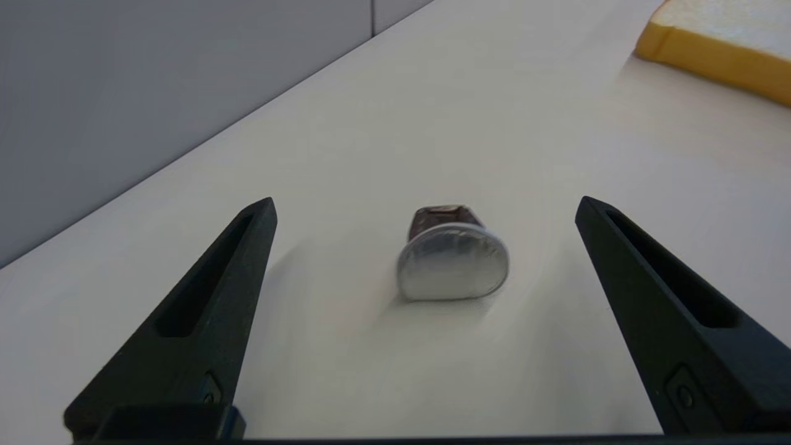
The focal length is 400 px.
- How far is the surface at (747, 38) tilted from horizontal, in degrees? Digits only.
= 1
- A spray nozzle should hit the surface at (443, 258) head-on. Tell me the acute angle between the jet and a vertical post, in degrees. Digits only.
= 62
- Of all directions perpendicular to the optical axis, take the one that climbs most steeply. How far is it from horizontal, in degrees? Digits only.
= 37
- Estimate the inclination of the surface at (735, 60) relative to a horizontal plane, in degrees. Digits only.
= 89
